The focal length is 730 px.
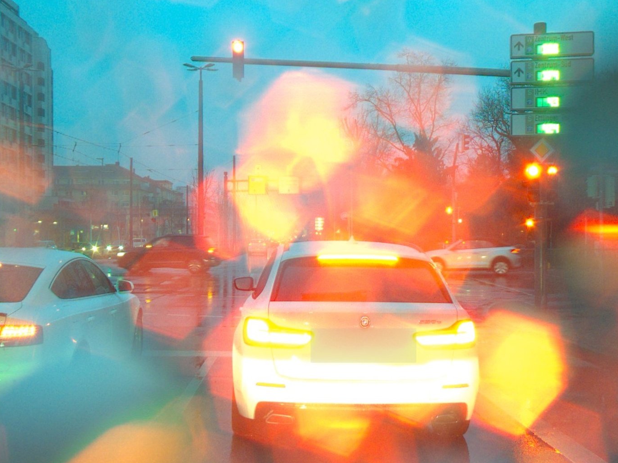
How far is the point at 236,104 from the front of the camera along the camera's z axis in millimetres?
68374

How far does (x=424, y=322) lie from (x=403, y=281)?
29 cm

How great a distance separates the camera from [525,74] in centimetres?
1635

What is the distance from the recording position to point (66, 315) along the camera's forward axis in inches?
222

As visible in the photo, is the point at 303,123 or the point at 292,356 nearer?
the point at 292,356

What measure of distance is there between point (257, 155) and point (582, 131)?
5445cm

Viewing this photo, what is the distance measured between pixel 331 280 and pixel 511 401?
1.40 meters

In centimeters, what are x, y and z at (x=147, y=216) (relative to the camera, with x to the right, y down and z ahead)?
(-1074, -94, 4847)

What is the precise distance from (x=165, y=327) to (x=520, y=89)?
30.6 ft

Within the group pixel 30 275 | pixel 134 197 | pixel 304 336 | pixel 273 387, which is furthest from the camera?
pixel 134 197

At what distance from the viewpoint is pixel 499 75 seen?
16471 millimetres

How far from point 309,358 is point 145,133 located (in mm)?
45222

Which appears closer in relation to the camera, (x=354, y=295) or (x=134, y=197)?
(x=354, y=295)

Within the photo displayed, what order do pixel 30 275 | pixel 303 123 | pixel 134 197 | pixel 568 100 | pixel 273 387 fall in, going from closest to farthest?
pixel 273 387 < pixel 30 275 < pixel 568 100 < pixel 134 197 < pixel 303 123

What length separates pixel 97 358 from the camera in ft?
20.6

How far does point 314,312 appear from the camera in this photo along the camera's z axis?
15.8 ft

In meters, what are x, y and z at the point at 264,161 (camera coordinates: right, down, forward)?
(-4.24, -6.31, 69.13)

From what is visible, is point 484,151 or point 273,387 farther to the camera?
point 484,151

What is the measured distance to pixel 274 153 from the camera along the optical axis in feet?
227

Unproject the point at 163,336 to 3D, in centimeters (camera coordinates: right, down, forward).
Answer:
(-235, 162, 1181)

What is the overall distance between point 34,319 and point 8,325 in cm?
19

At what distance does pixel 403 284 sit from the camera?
4.92 m

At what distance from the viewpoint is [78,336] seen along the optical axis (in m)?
5.68
